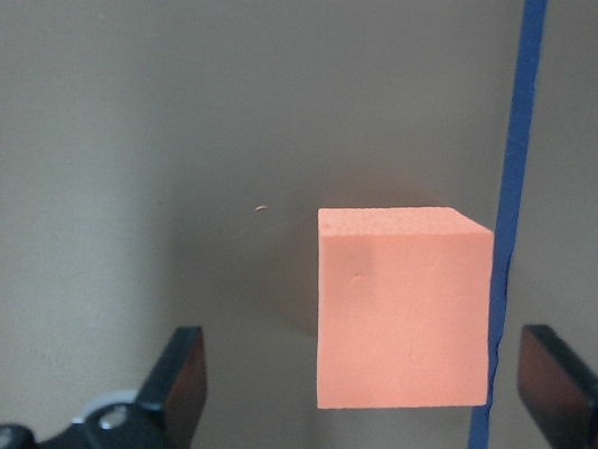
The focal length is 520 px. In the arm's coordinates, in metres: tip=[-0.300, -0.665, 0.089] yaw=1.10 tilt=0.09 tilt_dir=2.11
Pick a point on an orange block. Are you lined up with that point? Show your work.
Orange block: at (404, 271)
Going straight down, the gripper lands at: (354, 316)
Error right in the picture ~ 0.018 m
Error up in the picture ~ 0.016 m
Picture right, in the arm's axes = (cos(yaw), sin(yaw)) = (cos(1.10), sin(1.10)) = (0.454, 0.891)
Picture up, in the arm's axes = (-sin(yaw), cos(yaw)) = (-0.891, 0.454)
Move = error right * picture right + error up * picture up = 0.018 * (0.454, 0.891) + 0.016 * (-0.891, 0.454) = (-0.006, 0.023) m
New position = tip + move = (-0.300, -0.665) + (-0.006, 0.023) = (-0.306, -0.642) m
Length of the move = sqrt((-0.006)**2 + 0.023**2) = 0.024 m
Lined up (within 0.02 m)? 0.024 >= 0.02, so no
